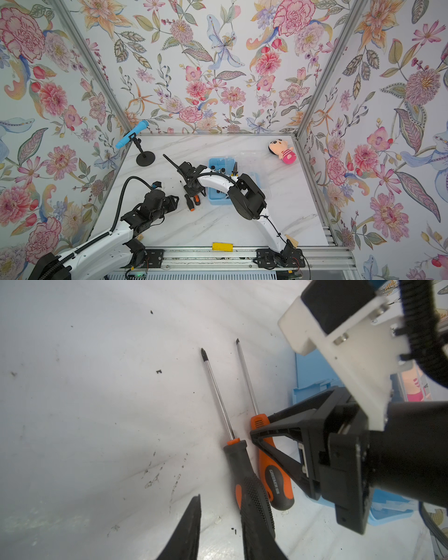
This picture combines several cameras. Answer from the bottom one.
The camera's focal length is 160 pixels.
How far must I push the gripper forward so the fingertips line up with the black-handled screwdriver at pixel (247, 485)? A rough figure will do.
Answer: 43 millimetres
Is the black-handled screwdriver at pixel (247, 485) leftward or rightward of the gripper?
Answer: right
